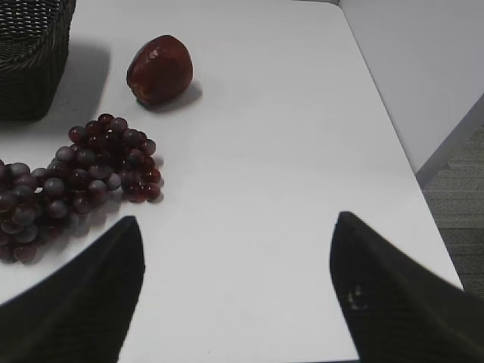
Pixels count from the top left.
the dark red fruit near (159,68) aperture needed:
8.7 centimetres
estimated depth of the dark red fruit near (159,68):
45.2 centimetres
